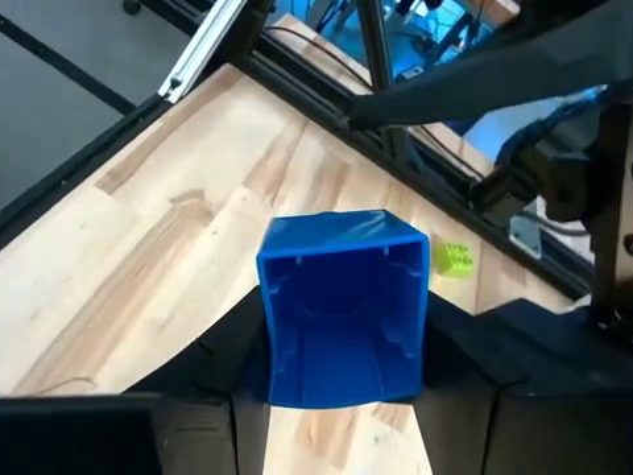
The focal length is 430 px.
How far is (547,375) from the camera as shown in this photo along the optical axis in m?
0.065

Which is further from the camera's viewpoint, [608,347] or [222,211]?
[222,211]

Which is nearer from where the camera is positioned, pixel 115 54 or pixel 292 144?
pixel 292 144

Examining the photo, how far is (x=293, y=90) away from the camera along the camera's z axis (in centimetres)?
49.0

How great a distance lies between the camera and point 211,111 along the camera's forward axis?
1.409 feet

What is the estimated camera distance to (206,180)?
380 millimetres

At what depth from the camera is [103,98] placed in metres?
1.357

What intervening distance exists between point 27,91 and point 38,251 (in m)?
1.258

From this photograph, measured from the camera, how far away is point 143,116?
38.5 cm

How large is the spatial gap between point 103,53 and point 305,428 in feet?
5.164

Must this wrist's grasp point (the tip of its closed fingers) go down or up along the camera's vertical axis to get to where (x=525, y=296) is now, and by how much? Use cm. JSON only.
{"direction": "down", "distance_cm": 5.1}

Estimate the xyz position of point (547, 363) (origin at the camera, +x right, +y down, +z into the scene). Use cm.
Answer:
(3.7, 2.0, 6.9)

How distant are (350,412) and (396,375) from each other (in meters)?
0.259

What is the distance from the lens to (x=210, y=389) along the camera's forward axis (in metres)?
0.060

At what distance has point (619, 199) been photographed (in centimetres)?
12.2

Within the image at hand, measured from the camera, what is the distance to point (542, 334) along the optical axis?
0.390ft

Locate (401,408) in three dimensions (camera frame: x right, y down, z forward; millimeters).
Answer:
(68, 138, 350)

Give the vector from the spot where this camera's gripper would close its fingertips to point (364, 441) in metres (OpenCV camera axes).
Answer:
(0.028, 0.132, 0.209)

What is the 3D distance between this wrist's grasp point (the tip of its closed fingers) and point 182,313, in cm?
22.3

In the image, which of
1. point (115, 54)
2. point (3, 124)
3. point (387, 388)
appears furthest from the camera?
point (115, 54)

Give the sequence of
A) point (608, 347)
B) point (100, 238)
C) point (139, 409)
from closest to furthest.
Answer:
1. point (139, 409)
2. point (608, 347)
3. point (100, 238)

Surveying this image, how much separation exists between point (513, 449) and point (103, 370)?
25.8 cm

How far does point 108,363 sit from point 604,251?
265mm

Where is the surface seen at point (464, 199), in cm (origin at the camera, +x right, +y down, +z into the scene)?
(18.0, -4.6, 53.0)

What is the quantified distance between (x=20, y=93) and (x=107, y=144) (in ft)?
3.858

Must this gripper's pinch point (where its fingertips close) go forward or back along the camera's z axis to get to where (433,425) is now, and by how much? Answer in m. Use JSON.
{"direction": "back", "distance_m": 0.018}
